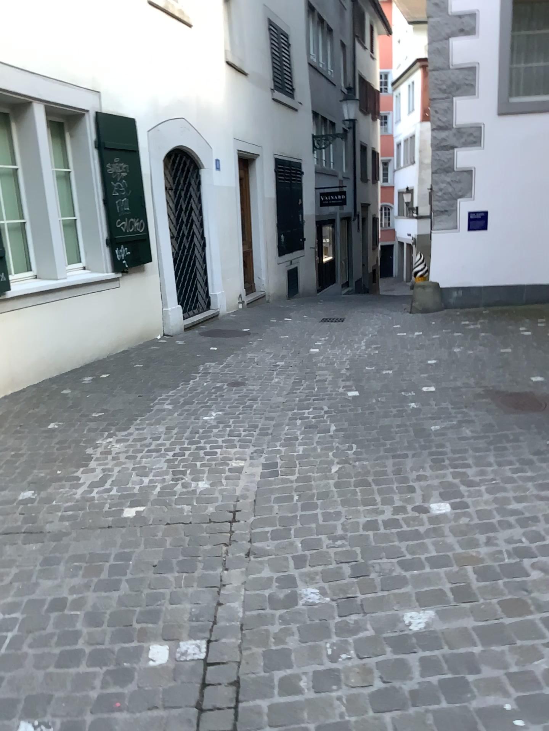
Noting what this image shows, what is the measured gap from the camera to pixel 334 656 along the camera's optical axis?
1.92m

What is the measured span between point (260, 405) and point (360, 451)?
1264 millimetres

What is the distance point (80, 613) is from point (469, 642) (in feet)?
4.47

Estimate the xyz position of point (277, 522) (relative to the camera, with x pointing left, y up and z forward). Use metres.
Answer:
(-0.02, -0.77, 2.86)

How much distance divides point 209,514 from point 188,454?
0.84m

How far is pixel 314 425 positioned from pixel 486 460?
1.23 meters

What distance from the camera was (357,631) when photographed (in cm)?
203

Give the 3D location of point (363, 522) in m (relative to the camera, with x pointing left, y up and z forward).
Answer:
(-0.41, -0.75, 2.76)

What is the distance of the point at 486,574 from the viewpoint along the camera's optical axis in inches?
89.0

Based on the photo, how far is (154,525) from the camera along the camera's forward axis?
2.89m

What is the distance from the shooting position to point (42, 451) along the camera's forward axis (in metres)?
3.91

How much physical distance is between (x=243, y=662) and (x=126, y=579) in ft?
2.31

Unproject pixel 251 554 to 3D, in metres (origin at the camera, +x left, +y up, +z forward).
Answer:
(0.09, -0.84, 2.61)

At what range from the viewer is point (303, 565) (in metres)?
2.48

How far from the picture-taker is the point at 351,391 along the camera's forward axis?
15.9 ft

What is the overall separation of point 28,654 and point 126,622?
329 mm

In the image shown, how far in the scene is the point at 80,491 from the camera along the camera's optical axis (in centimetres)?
330

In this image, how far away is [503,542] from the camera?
8.02 feet
